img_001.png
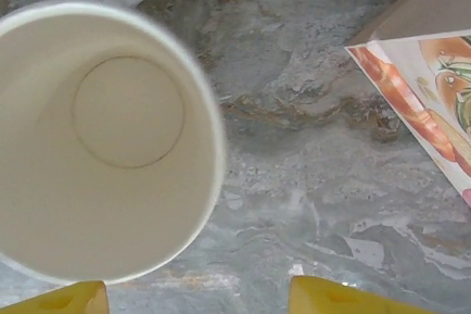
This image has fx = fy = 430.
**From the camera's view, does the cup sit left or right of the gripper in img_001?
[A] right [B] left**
[B]

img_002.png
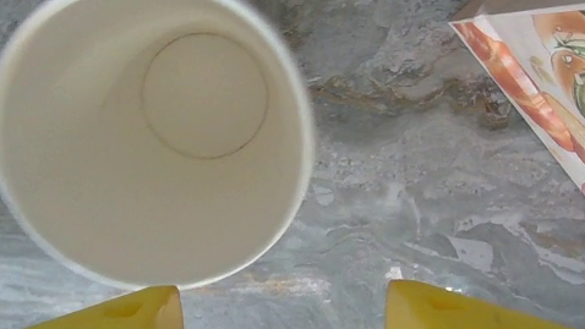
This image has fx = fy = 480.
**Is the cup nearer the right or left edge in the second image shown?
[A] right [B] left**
[B]

